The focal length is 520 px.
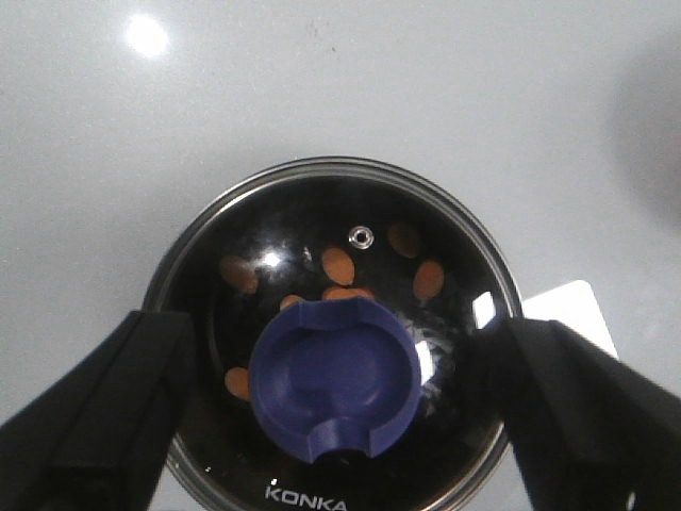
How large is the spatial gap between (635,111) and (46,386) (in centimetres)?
40.5

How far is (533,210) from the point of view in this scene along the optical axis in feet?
1.088

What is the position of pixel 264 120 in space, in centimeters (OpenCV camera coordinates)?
(-4.9, -7.0, 33.1)

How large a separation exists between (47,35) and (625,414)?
0.369m

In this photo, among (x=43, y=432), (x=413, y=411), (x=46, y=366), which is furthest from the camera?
(x=46, y=366)

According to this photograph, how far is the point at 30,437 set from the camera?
2.73 inches

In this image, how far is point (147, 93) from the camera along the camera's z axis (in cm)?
33.0

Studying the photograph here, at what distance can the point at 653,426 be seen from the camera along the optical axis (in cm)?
7.0

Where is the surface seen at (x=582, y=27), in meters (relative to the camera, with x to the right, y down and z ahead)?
(0.153, -0.130, 0.335)

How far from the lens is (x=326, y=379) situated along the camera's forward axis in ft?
0.622

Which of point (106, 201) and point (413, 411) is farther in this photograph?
point (106, 201)

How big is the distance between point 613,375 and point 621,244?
0.285 meters

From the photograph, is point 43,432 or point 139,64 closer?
point 43,432

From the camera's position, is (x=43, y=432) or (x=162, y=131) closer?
(x=43, y=432)

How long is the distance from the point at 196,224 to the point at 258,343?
0.240 ft

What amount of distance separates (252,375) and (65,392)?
11.1 cm

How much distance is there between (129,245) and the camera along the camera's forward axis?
1.075 ft

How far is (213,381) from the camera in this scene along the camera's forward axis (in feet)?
0.960

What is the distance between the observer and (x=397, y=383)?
187 millimetres

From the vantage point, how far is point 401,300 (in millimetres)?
314

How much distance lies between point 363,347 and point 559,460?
116 millimetres

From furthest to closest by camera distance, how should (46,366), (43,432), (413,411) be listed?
1. (46,366)
2. (413,411)
3. (43,432)

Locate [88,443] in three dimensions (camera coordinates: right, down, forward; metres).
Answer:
(-0.033, 0.028, 0.069)
